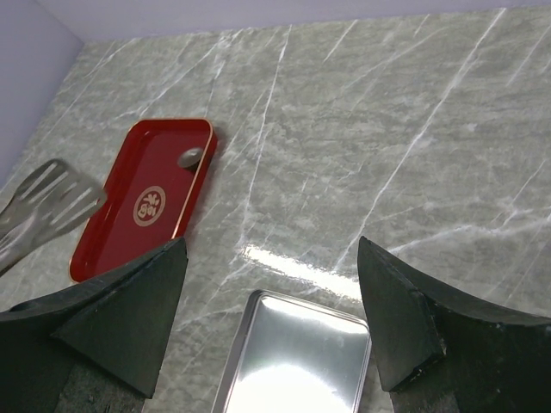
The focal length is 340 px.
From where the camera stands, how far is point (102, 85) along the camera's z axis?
623mm

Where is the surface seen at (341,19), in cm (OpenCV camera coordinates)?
(7.2, -22.6, 40.8)

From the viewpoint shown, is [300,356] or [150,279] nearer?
[150,279]

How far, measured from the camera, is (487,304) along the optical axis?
3.11 inches

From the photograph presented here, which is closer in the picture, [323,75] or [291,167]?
[291,167]

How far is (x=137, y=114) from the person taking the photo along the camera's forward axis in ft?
1.75

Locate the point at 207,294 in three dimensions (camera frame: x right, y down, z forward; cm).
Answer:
(-7.8, 9.4, 35.2)

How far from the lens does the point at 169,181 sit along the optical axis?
0.44 m

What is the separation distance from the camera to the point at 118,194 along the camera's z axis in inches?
18.66

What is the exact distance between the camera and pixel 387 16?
1.245 ft

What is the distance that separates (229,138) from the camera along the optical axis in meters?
0.42

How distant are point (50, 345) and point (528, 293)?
277 mm

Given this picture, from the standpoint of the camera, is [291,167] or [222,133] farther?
[222,133]

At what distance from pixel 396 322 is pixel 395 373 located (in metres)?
0.01

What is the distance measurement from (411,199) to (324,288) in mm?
110

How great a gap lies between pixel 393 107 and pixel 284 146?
12.0cm

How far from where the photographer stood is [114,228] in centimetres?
45.5

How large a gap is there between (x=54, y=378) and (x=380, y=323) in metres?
0.09

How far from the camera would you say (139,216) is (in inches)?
17.33

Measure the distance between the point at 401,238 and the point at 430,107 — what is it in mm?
130

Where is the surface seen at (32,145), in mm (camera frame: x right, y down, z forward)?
(-495, -117, 664)

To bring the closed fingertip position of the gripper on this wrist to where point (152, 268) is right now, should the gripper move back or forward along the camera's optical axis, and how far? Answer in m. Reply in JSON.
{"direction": "back", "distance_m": 0.039}

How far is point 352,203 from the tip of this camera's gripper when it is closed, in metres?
0.18

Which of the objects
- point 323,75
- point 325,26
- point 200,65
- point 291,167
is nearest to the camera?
point 291,167

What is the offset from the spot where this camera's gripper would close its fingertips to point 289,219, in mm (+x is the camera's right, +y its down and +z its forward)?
(13, -3, 191)

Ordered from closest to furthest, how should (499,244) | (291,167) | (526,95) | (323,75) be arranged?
(499,244) → (526,95) → (291,167) → (323,75)

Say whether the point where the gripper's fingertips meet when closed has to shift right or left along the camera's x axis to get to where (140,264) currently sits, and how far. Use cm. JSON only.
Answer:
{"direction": "left", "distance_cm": 3.9}
